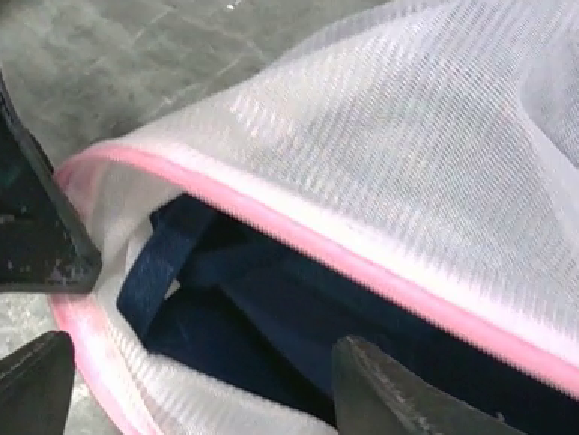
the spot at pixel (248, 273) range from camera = 20 centimeters
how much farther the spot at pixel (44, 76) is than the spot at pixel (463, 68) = 8 centimeters
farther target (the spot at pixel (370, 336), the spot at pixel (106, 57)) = the spot at pixel (106, 57)
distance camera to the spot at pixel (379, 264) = 15 centimeters
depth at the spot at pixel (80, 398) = 24 centimeters
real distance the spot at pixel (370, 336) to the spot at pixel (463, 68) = 8 centimeters
